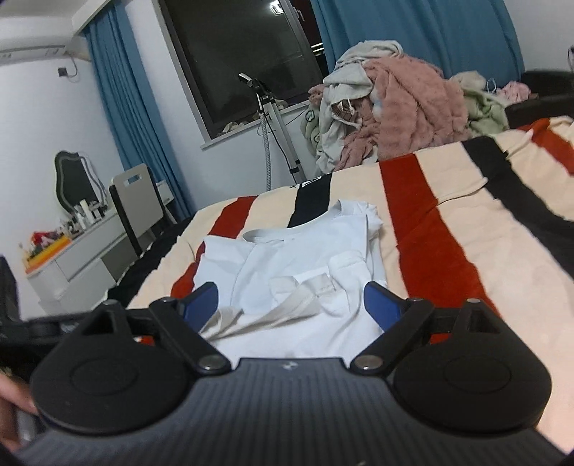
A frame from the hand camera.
> For this photo, is the spot at pixel (141, 188) or the spot at pixel (306, 294) closer to the camera?
spot at pixel (306, 294)
> I want to know how far the spot at pixel (399, 160) is from the camera. Answer in m. Digits only.
0.556
> Camera-to-spot at pixel (480, 145) range (m)? Digits only.
0.467
> Figure out whether the spot at pixel (164, 84) or the spot at pixel (127, 287) is nearer the camera.
spot at pixel (127, 287)
> In this picture, how far from the camera is the spot at pixel (287, 171) (m)? Digits only.
1.654
> distance the spot at pixel (399, 160) and the spot at pixel (480, 145)
Answer in m. Digits only.
0.201
> Report the point-to-point distance between the spot at pixel (306, 294) and the spot at pixel (287, 171). Answer in m. Digits only.
1.454
> How far from the spot at pixel (127, 287) is the spot at pixel (141, 188) (m)? Digits only.
1.063
